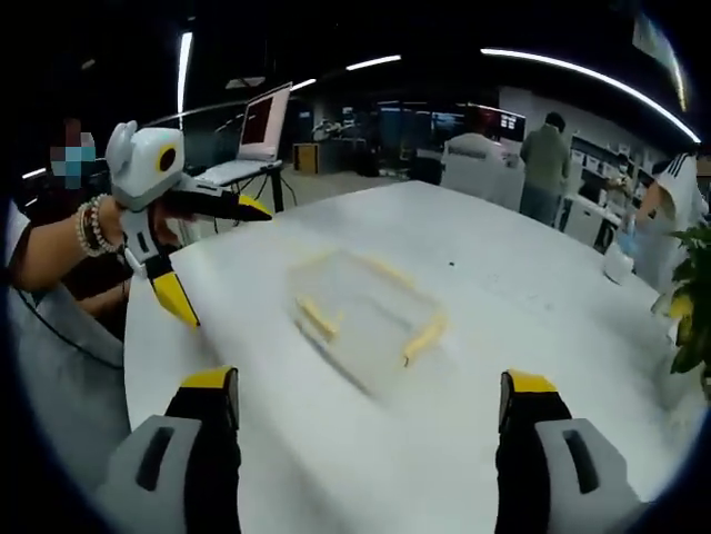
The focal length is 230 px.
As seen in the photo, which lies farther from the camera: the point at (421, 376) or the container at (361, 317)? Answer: container at (361, 317)
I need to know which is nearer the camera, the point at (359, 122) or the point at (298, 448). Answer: point at (298, 448)
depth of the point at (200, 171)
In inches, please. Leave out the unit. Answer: 25.6
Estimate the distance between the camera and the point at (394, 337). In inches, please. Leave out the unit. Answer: 11.4
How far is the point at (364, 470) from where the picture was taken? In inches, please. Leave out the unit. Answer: 6.0
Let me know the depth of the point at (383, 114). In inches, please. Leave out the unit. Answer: 168.0
